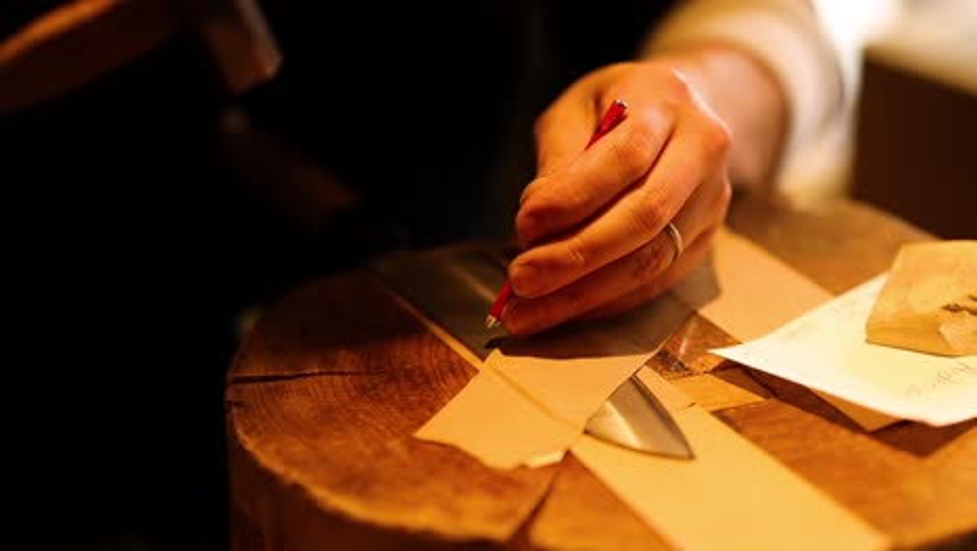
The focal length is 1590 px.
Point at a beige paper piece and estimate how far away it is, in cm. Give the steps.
Pixel: (550, 387)
Edge pixels: (422, 439), (687, 307)
Apparent size = √((687 - 422)² + (439 - 307)²) = 296 px
Real size ≈ 12.2 cm
Distance from the camera = focal length · real size / apparent size = 1590 · 12.2 / 296 = 65.5 cm
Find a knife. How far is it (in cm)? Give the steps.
Pixel: (464, 322)
Edge pixels: (385, 255), (694, 456)
Apparent size = √((694 - 385)² + (456 - 255)²) = 369 px
Real size ≈ 16.9 cm
Distance from the camera = focal length · real size / apparent size = 1590 · 16.9 / 369 = 72.8 cm
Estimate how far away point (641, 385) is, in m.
0.66
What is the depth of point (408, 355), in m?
0.68
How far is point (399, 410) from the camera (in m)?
0.65
